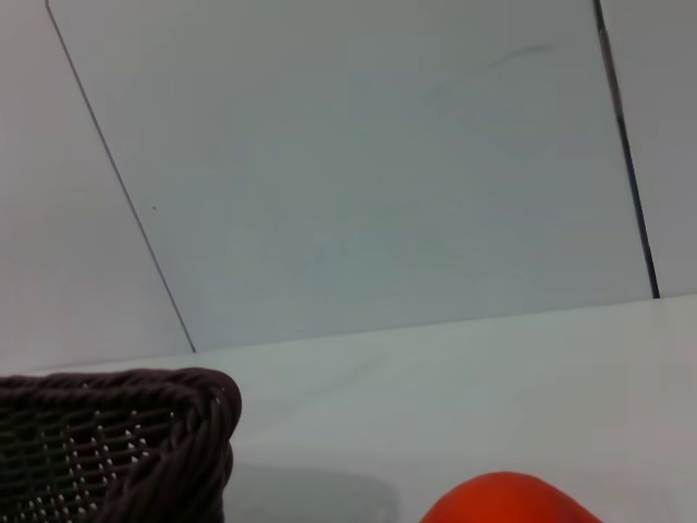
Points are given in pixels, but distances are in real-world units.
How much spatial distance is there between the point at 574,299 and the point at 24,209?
0.585 metres

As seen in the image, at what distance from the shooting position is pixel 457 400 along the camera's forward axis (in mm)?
474

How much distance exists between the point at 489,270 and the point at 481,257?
0.013 meters

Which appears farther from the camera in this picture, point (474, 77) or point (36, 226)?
point (36, 226)

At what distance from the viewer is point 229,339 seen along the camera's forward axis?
0.712m

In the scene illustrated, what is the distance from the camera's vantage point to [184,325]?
0.730m

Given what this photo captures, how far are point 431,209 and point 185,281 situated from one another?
0.292 meters

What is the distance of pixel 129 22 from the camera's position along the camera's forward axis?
57.9 centimetres

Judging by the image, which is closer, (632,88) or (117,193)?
(632,88)

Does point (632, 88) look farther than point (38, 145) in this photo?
No

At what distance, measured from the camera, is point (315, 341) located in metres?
0.656

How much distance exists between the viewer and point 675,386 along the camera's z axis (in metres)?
0.411

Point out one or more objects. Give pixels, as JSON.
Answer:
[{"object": "basket", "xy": [119, 448]}, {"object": "orange", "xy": [505, 498]}]

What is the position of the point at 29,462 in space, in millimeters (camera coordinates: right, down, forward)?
(-198, 121, 404)

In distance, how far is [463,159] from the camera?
1.701ft

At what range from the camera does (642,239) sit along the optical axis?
495 mm

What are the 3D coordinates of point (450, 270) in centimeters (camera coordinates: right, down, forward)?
(8.2, 0.7, 57.0)

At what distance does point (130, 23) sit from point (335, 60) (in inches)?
7.69
